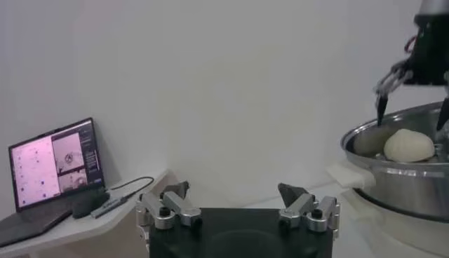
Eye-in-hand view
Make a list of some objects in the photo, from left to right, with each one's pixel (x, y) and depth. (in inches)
- black laptop: [51, 170]; 33.9 in
- black computer mouse: [83, 206]; 23.5 in
- white steamed bun: [405, 146]; 17.2 in
- metal steamer pot: [421, 190]; 11.0 in

